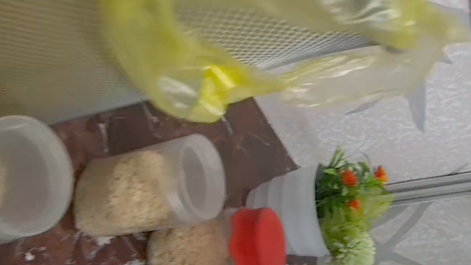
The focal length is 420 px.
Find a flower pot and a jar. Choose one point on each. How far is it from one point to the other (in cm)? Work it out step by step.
Flower pot: pixel (288, 194), depth ≈ 59.6 cm
Jar: pixel (222, 253), depth ≈ 38.3 cm
Offset in the image plane ≈ 10.4 cm
Depth offset = 59.6 - 38.3 = 21.3 cm
Total distance = √(offset in the image plane² + depth offset²) = √(10.4² + 21.3²) = 23.7 cm
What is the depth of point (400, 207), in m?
0.92
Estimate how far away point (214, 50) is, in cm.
17.1
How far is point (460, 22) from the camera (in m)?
0.61
